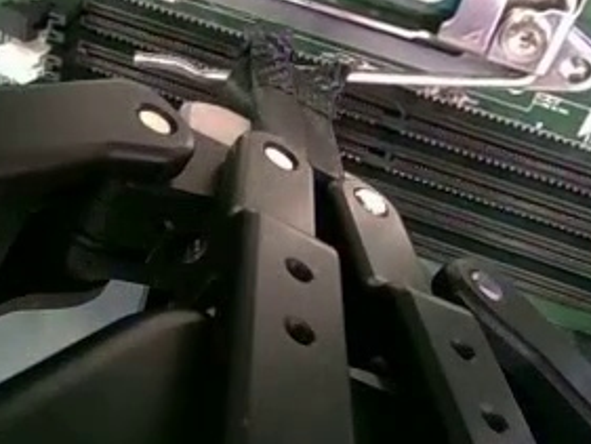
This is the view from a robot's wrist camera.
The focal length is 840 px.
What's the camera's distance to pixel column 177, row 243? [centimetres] 11.6 cm.
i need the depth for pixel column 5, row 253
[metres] Close to 0.101 m.
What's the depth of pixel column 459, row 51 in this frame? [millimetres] Its depth is about 162 mm.
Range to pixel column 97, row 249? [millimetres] 111 mm, roughly.
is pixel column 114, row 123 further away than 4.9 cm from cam yes
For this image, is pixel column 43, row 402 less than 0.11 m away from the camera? yes
